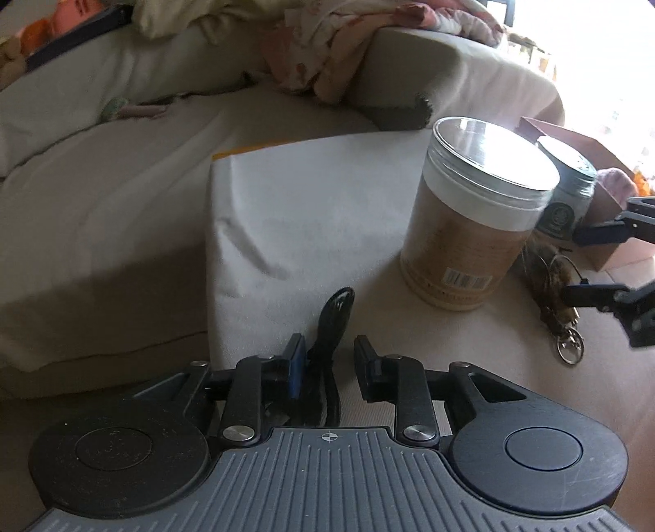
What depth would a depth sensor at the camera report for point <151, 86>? 24.1 in.
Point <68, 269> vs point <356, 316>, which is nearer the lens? Point <356, 316>.
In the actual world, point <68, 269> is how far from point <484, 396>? 18.2 in.
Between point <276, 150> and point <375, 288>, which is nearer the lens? Point <375, 288>.
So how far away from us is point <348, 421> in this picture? 5.3 in.
